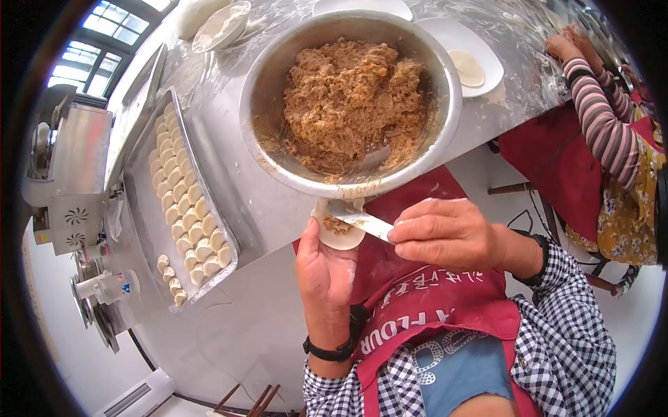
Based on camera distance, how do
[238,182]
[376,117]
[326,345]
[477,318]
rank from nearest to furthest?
[477,318] < [326,345] < [376,117] < [238,182]

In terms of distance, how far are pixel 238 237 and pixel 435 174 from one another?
15.83 inches

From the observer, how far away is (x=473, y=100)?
0.878 feet

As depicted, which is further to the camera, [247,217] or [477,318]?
[247,217]

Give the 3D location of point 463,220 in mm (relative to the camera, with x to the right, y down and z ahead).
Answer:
(101, 3, 165)

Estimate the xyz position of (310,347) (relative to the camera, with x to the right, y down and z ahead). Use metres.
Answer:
(-0.048, 0.174, 0.241)

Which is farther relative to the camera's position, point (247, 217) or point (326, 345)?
point (247, 217)

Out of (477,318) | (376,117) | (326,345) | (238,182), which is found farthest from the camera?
(238,182)

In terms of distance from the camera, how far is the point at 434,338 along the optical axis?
21.5cm

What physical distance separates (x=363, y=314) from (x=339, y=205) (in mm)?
168

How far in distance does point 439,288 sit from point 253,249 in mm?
308

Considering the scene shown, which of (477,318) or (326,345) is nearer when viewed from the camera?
(477,318)

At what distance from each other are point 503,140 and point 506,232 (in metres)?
0.538

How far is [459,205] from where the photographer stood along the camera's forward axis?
0.576 ft

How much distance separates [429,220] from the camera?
0.174 metres

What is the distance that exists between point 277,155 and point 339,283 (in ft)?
0.574

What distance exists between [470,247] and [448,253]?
2.0cm

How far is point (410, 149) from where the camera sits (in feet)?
0.856

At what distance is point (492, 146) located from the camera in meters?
0.723

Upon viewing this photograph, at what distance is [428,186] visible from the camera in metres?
0.384

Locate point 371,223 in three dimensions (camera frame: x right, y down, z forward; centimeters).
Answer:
(2.6, 0.7, 22.7)

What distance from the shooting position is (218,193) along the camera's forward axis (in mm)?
353

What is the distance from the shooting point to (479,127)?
0.272 m
